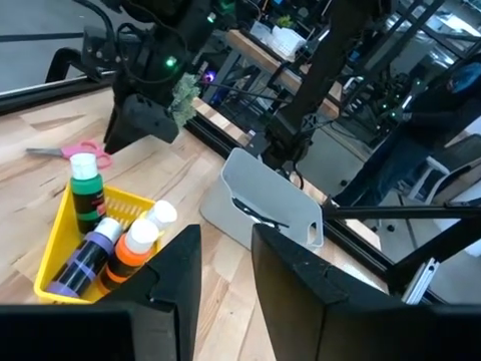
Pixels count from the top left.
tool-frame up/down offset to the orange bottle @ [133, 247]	Down 0.105 metres
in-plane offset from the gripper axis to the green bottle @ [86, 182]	Left 0.133 metres / down 0.061 metres
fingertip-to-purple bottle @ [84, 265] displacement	Left 0.125 metres / down 0.127 metres / forward 0.173 metres
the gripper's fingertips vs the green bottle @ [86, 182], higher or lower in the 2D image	Lower
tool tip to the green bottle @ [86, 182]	0.271 metres
